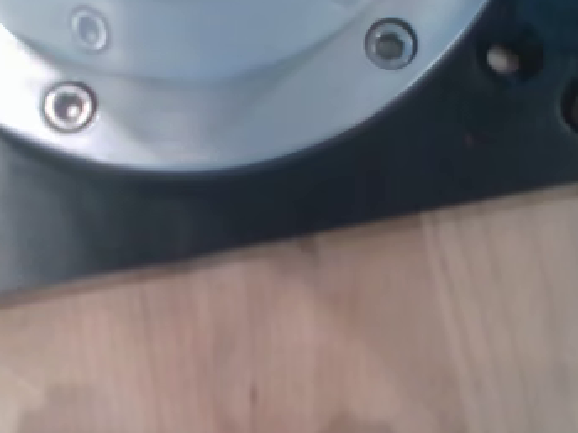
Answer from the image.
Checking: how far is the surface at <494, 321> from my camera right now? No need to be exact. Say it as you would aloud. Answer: eighteen centimetres
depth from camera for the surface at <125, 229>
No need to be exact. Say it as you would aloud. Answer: eighteen centimetres
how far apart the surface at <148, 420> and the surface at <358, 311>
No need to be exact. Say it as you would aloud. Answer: four centimetres
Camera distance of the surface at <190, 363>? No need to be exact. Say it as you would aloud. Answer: eighteen centimetres
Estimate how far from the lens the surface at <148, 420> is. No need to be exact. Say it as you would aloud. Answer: eighteen centimetres
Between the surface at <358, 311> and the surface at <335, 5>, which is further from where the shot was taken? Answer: the surface at <358, 311>
